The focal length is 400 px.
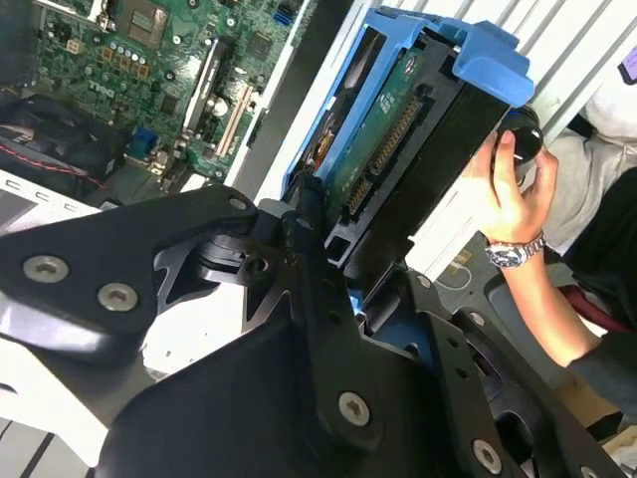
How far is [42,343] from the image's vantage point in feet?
0.201

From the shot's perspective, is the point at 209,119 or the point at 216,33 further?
the point at 209,119

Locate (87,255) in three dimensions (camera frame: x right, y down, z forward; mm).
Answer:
(-42, 3, 71)

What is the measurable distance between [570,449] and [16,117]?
420 millimetres

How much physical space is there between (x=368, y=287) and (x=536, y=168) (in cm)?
38.1

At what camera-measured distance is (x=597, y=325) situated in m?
0.830

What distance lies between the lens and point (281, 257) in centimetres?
10.9

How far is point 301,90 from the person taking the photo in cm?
26.2

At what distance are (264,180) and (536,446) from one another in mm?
244

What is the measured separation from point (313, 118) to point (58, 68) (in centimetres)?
30.9

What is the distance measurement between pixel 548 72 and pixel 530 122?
0.069 m

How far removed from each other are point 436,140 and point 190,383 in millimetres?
89

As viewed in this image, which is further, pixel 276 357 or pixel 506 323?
pixel 506 323

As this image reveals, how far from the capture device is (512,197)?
411mm

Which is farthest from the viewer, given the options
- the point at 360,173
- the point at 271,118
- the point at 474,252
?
the point at 474,252

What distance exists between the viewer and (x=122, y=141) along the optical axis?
385mm

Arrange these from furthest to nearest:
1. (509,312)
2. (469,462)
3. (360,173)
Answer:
(509,312) → (360,173) → (469,462)

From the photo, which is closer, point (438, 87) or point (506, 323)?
point (438, 87)

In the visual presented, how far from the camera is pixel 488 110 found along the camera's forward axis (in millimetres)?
106

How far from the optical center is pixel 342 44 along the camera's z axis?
0.247 meters

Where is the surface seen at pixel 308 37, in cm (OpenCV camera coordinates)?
(-0.5, -12.6, 24.7)

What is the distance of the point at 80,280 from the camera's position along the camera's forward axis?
66mm

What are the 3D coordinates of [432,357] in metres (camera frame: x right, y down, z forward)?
(0.026, 0.027, 0.088)
